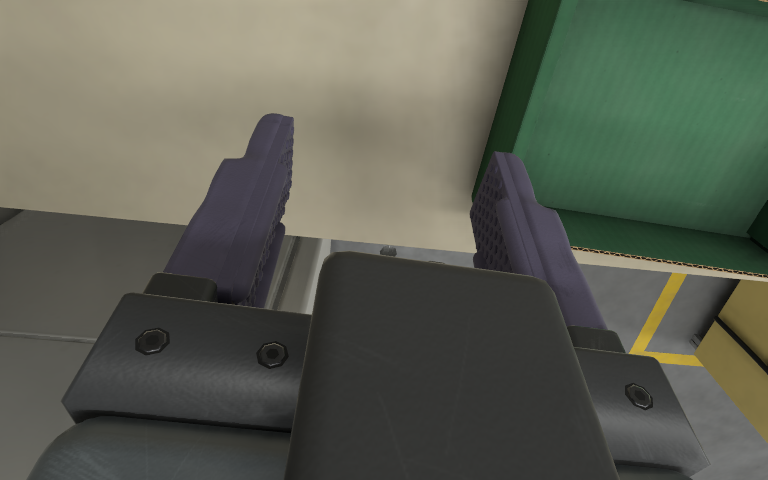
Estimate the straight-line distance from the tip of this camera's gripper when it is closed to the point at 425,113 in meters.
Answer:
0.173

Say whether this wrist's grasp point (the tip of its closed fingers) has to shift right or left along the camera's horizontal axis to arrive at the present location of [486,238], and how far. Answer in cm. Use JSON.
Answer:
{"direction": "right", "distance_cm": 3.1}

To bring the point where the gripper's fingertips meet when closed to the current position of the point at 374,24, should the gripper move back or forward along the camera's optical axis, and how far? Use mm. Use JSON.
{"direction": "forward", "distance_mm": 129}

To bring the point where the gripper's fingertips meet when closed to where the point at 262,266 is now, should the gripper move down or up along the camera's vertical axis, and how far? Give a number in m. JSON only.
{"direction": "down", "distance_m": 0.032}

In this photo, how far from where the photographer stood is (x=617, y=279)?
1441 mm

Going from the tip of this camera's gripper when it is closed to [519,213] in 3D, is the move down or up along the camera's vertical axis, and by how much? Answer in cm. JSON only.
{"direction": "down", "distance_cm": 1.8}

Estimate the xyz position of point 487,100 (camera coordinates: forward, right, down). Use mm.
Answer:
(310, 73, -98)

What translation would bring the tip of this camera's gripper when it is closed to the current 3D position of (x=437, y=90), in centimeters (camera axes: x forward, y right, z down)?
(15.0, 3.5, -7.8)

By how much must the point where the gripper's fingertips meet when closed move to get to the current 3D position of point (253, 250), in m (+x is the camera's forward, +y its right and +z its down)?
(-0.058, -0.031, 0.028)

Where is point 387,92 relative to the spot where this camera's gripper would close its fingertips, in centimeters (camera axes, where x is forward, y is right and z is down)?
(15.1, 0.1, -7.7)

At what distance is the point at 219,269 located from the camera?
91mm

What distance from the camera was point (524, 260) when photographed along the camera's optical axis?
111 mm

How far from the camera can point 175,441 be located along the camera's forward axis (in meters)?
0.056

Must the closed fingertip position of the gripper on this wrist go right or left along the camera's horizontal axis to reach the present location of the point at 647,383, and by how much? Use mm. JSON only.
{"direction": "right", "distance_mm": 44}

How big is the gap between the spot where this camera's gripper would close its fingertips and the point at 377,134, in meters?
0.174

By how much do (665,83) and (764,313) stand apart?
1372 millimetres

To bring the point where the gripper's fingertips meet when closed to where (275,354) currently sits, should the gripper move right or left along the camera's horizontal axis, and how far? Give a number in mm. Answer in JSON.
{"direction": "left", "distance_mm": 18}

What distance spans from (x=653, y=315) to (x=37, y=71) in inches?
67.81

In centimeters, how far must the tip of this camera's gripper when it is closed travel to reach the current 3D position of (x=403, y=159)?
17.9

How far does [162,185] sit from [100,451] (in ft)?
1.072
